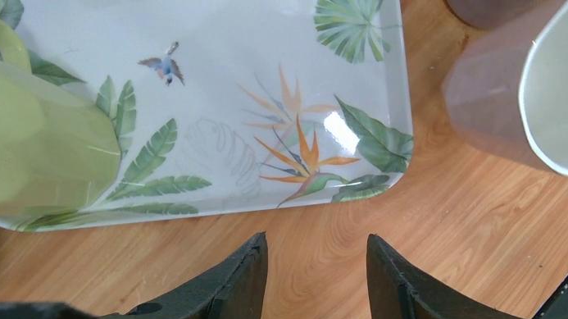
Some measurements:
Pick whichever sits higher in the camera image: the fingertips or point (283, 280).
the fingertips

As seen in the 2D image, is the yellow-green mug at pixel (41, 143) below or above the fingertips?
above

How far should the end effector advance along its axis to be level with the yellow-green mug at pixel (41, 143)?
roughly 4.8 cm

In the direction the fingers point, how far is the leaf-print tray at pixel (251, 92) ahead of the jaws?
roughly 14.7 cm

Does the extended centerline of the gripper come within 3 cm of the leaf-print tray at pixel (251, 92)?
no

